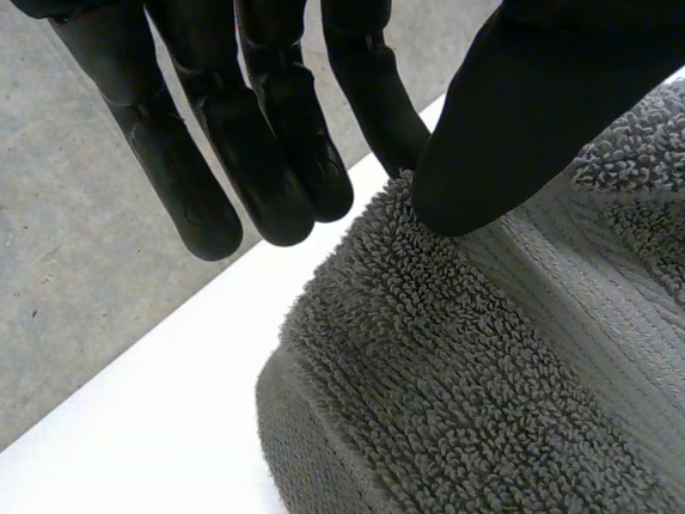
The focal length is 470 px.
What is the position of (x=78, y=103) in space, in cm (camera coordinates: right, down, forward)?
(-30.5, -17.7, 53.0)

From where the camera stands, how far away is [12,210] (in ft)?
1.652

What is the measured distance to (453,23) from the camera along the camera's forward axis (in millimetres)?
829

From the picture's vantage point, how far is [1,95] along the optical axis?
491mm

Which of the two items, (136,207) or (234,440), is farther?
(136,207)

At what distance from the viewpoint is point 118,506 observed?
30.1 cm

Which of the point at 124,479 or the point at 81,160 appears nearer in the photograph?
the point at 124,479

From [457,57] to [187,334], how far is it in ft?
2.194

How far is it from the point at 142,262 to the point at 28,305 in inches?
5.12

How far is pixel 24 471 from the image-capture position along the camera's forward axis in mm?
435

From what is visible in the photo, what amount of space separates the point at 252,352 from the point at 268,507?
0.160 metres

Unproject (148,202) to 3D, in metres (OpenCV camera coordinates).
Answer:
(-0.241, -0.068, 0.579)

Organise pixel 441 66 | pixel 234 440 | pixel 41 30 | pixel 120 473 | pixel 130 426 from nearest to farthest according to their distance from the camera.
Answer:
1. pixel 234 440
2. pixel 120 473
3. pixel 130 426
4. pixel 41 30
5. pixel 441 66

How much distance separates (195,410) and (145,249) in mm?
294

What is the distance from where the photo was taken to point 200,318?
1.711ft

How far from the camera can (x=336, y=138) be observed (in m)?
0.716

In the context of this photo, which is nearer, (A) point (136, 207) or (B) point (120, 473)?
(B) point (120, 473)

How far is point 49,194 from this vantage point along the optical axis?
0.522 meters

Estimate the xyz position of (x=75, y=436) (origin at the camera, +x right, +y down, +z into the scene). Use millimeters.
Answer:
(-250, 169, 435)

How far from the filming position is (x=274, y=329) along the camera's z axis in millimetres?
392

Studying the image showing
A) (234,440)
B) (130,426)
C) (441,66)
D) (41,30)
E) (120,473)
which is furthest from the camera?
(441,66)

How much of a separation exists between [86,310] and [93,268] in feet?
0.165

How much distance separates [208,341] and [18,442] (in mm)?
263
